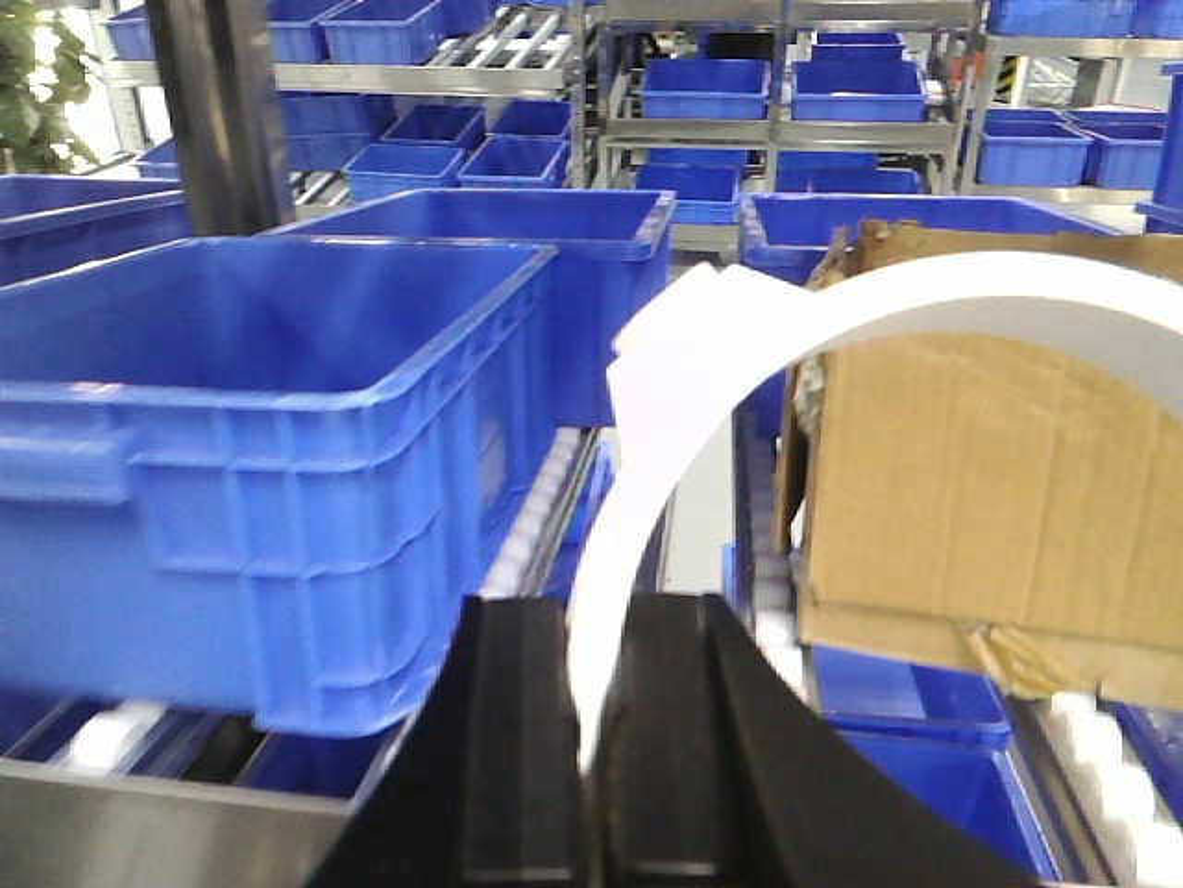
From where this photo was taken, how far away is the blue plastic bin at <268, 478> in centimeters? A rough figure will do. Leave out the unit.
37
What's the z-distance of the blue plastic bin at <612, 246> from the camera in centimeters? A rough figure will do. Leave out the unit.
74
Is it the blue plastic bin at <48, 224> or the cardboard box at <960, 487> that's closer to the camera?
cardboard box
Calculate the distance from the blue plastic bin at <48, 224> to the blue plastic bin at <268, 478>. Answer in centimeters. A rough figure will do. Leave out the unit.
66
